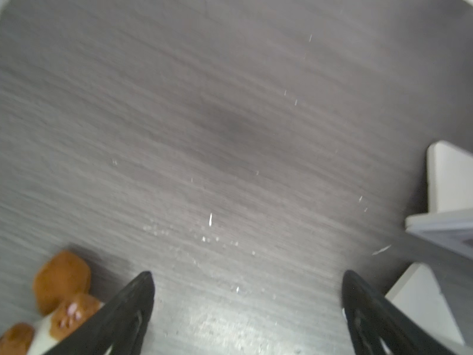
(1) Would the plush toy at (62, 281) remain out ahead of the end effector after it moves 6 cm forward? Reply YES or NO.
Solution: NO
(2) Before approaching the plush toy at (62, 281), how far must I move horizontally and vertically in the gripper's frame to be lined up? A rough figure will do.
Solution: 14 cm left, then 5 cm down
